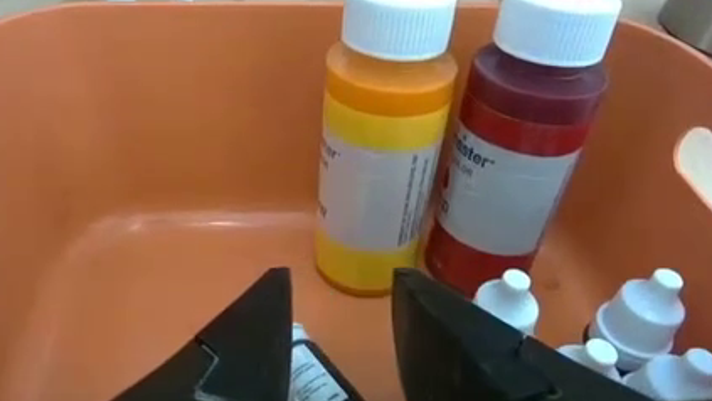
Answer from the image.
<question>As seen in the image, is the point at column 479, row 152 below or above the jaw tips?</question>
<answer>Above</answer>
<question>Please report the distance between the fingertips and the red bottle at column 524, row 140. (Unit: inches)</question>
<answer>2.6 inches</answer>
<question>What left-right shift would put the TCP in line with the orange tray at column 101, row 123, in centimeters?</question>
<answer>Left by 7.7 centimeters</answer>
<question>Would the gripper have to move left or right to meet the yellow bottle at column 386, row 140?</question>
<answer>Right</answer>
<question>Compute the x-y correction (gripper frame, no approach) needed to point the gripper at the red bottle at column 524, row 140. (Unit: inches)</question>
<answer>Right by 1.8 inches, up by 0.9 inches</answer>
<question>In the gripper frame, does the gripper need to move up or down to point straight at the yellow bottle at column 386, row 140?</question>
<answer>Up</answer>
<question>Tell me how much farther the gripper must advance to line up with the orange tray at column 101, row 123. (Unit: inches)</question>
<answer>3.3 inches</answer>
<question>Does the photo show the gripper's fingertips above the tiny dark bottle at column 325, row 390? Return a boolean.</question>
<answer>True</answer>
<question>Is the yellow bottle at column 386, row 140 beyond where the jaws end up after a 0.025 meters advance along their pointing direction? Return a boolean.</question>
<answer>True</answer>
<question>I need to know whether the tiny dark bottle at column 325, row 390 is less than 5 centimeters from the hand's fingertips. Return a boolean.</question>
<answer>True</answer>
